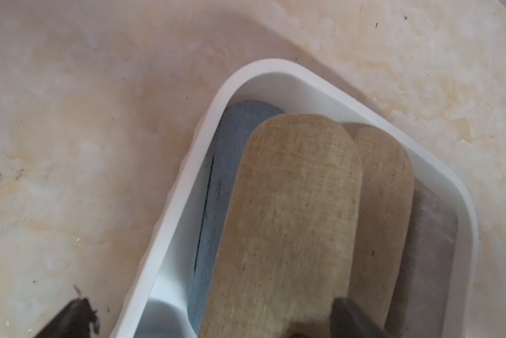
Operator: Tell me whether the white tub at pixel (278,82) is left or right of the end effector.
Robot: right
Operator: Along the approach direction, how far must the gripper still advance to reach the white tub (cm)? Digits only.
Robot: 13.7
Operator: wrist view, how much up or down to line the jaws with the white tub (cm)? Digits only. Positive means up.
Robot: 2.2
